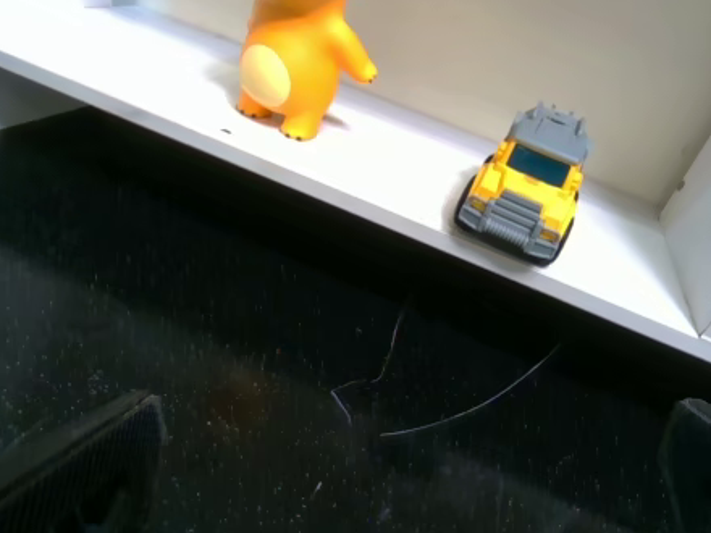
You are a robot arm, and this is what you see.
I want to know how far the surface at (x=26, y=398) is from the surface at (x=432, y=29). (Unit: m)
approx 0.384 m
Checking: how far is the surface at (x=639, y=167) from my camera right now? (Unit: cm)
About 43.2 cm.
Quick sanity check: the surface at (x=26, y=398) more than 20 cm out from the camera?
yes
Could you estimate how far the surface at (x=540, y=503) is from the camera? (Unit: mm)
279 mm, roughly.
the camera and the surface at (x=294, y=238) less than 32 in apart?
yes
